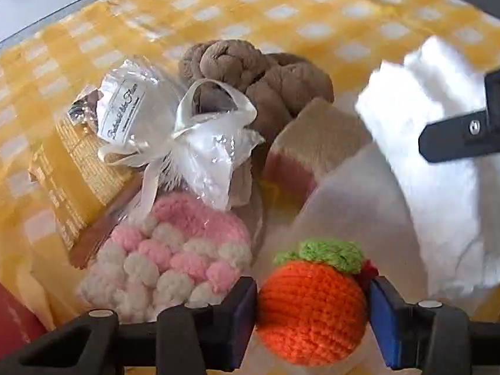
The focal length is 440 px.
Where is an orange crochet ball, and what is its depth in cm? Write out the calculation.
Position in the image: (309, 305)
Opposite edges: (301, 365), (320, 263)
Size in the image = √((320 - 301)² + (365 - 263)²) = 104 px
True size ≈ 3.1 cm
Depth = focal length × true size / size in the image = 440 × 3.1 / 104 = 13.1 cm
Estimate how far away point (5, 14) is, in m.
1.18
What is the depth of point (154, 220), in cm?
22.9
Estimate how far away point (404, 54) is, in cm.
39.3
